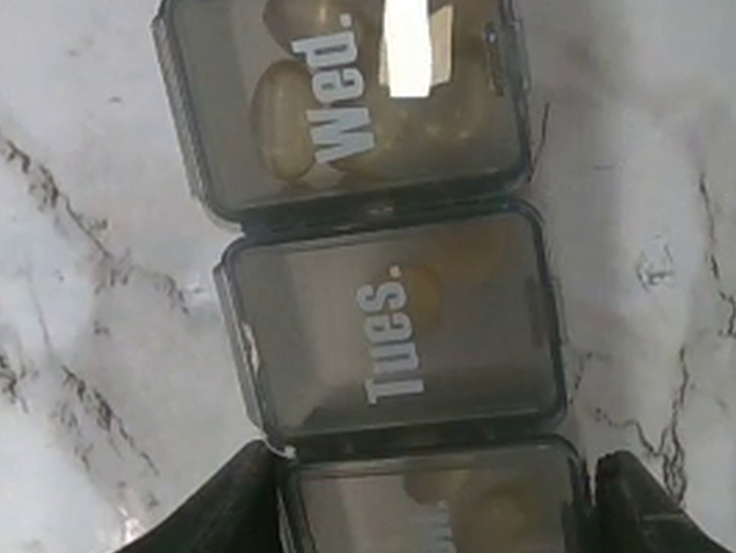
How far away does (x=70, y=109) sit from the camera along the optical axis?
0.19 meters

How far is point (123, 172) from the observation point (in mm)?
194

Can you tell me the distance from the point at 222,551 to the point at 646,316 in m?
0.09

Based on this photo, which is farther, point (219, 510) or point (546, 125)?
point (546, 125)

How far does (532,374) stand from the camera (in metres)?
0.12

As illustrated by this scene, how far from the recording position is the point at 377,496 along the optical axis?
5.22 inches

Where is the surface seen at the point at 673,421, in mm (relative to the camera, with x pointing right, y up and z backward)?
(52, -25, -179)

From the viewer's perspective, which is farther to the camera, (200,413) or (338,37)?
(200,413)

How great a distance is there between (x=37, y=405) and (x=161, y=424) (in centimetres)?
2.4

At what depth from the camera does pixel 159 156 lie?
0.19 m

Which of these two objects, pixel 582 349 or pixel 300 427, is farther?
pixel 582 349

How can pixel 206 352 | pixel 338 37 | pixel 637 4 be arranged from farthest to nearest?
1. pixel 206 352
2. pixel 637 4
3. pixel 338 37

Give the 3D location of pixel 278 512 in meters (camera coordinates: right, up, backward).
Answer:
(-0.011, -0.029, -0.134)

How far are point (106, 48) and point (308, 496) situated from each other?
93 millimetres

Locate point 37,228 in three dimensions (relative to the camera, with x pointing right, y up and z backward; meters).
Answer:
(-0.058, 0.008, -0.200)

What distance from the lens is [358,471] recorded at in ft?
0.43

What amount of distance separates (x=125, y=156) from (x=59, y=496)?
2.59 inches

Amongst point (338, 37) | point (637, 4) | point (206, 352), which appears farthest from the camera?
point (206, 352)

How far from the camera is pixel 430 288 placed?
124mm

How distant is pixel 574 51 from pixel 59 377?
10.9 cm

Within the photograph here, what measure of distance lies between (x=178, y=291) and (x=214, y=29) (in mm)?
80

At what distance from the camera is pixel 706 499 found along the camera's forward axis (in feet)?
0.59

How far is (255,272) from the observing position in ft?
0.42
